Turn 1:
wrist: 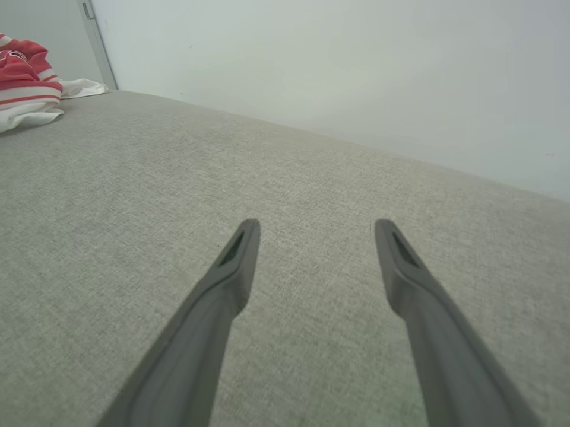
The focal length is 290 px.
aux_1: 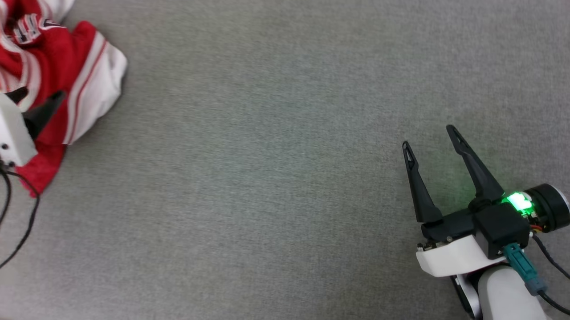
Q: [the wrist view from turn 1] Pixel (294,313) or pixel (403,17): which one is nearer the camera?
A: Pixel (294,313).
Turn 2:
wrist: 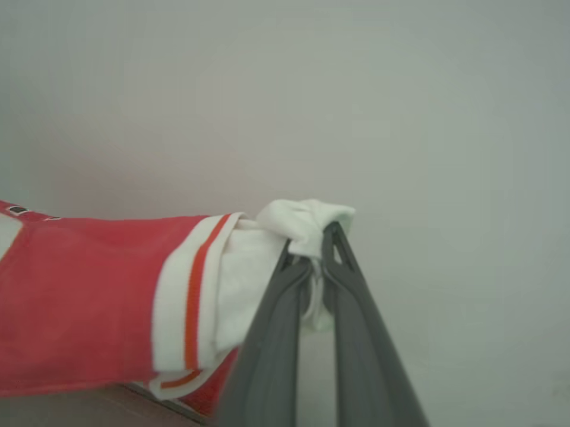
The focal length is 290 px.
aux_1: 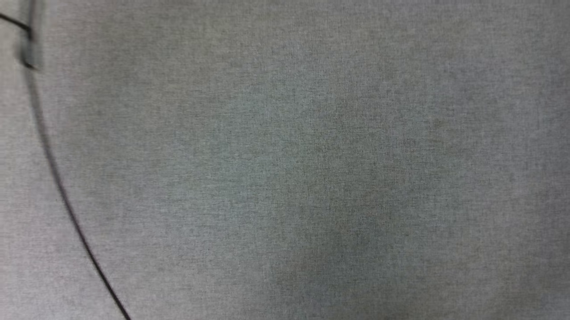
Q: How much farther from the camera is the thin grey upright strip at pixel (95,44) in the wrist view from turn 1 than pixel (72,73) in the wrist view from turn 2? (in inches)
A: 19.0 in.
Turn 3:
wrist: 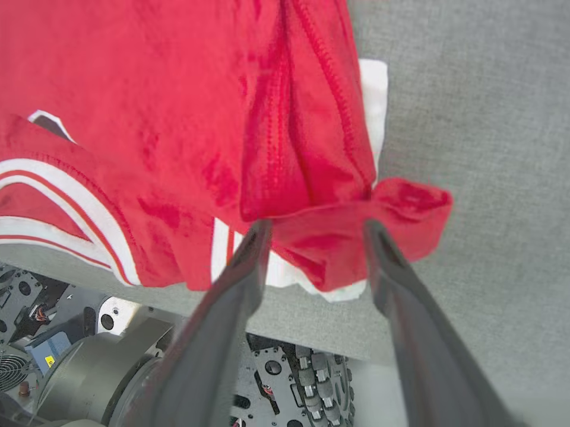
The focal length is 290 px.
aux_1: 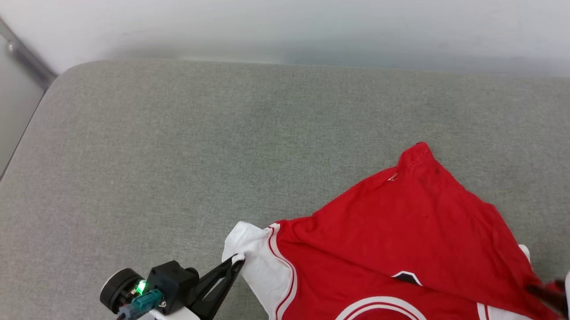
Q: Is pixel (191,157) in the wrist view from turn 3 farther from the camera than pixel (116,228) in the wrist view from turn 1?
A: No.
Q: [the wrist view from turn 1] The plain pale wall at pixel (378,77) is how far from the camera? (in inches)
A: Around 17.5 in.
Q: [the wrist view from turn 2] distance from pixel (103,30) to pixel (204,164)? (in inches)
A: Around 5.7 in.
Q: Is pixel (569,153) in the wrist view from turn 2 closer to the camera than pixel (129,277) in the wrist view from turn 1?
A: No.
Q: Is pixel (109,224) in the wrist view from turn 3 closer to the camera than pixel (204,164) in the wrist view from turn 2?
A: Yes.
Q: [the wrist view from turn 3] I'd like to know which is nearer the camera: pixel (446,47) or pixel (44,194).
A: Pixel (446,47).
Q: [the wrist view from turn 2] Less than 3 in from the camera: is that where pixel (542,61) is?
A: No.
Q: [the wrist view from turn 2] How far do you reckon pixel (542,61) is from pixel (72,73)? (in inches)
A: Around 16.4 in.
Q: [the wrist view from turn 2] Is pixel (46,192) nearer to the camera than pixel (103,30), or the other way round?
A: Pixel (103,30).
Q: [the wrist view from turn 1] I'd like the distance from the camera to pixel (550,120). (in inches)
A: Around 13.6 in.
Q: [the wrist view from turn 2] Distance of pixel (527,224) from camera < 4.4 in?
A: No.
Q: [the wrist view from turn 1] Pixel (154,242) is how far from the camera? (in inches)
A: Around 7.0 in.
